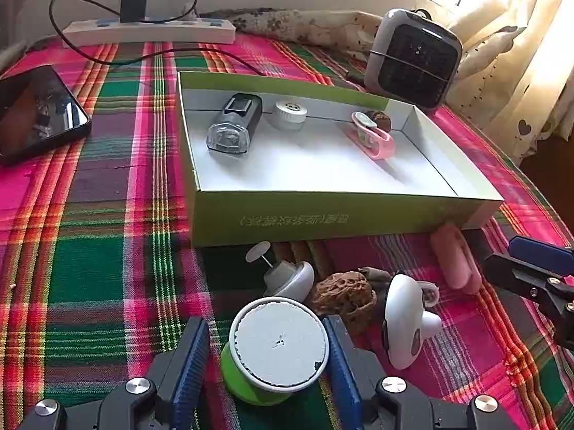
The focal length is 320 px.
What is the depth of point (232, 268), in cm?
15.4
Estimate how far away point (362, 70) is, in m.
0.48
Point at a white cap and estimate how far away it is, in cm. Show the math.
Location: (290, 114)
Edges: (273, 114), (306, 116)
Apparent size = √((306 − 273)² + (116 − 114)²) = 33 px
Actual size ≈ 2.6 cm
Distance = focal length × actual size / apparent size = 320 × 2.6 / 33 = 25.2 cm
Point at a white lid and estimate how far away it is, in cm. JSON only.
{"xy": [278, 349], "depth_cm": 9.9}
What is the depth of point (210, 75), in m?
0.22
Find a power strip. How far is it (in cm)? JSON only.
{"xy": [149, 31], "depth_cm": 35.5}
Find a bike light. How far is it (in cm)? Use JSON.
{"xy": [231, 128], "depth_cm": 19.6}
